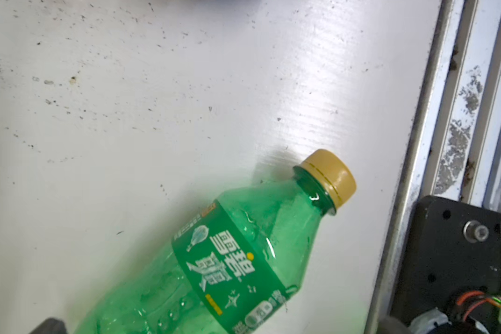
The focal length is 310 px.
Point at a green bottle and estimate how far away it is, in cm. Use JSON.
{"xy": [225, 274], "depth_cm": 13.6}
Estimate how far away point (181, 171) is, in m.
0.19
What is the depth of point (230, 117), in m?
0.19
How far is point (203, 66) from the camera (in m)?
0.19
